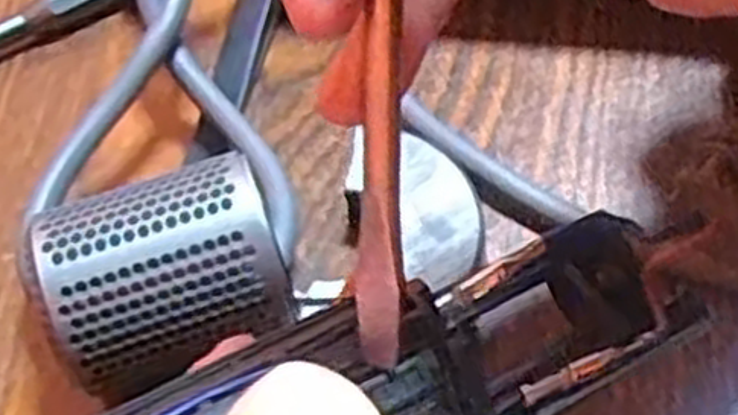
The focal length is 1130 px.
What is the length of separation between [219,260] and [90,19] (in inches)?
4.85

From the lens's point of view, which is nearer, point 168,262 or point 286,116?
point 168,262

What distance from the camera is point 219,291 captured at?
0.716ft

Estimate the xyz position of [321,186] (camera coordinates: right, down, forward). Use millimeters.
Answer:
(-11, -5, 268)

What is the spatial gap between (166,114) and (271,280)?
0.277 ft

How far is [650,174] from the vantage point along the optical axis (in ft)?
0.834

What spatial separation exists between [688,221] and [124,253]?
104 mm

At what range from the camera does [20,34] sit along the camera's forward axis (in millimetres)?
310

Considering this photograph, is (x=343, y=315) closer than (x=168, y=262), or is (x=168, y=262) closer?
(x=343, y=315)

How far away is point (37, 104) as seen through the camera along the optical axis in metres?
0.297

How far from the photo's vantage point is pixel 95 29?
1.030 feet

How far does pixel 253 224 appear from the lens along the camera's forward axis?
0.714 ft

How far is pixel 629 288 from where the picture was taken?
186 mm

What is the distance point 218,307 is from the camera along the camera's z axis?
219 mm

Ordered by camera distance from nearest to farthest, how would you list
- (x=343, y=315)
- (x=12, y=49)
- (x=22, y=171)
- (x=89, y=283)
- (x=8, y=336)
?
(x=343, y=315) → (x=89, y=283) → (x=8, y=336) → (x=22, y=171) → (x=12, y=49)

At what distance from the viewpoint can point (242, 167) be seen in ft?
0.770

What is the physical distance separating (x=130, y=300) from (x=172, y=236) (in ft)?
0.047

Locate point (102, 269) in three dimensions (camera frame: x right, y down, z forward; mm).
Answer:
(-49, 12, 214)

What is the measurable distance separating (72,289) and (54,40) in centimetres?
11.9

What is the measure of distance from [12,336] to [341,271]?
0.072 meters

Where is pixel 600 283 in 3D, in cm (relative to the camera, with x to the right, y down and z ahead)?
(3.9, 1.3, 18.7)

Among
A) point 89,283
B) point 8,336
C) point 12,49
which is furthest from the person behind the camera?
point 12,49
